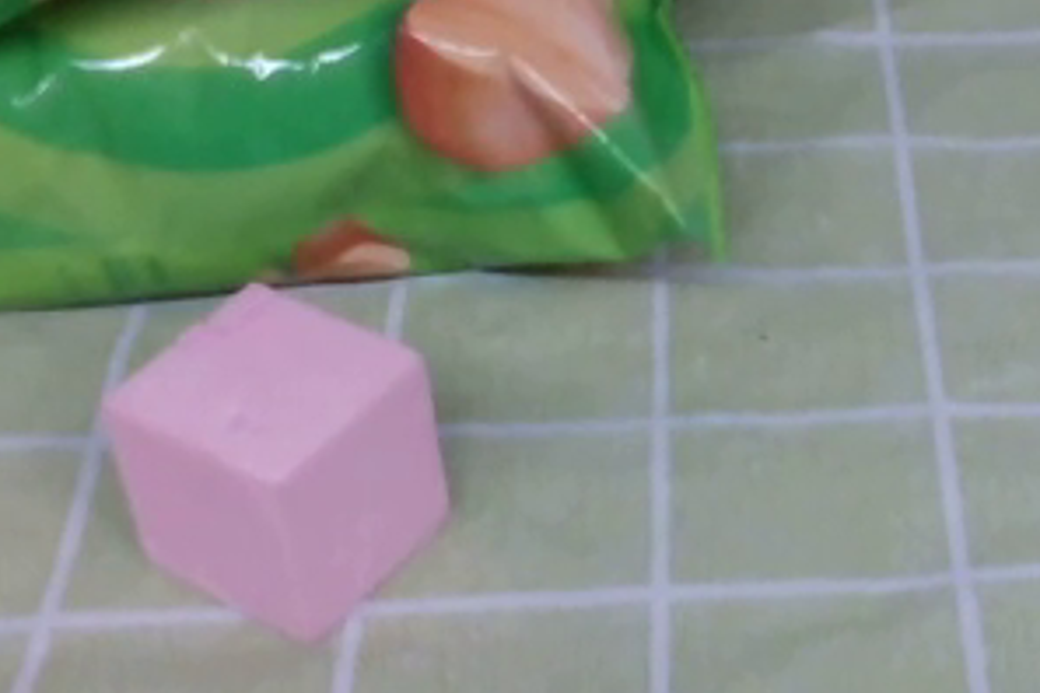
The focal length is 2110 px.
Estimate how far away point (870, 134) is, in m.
0.428
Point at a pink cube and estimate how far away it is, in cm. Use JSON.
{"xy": [278, 456], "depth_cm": 30.8}
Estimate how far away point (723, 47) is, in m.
0.454
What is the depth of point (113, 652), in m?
0.327
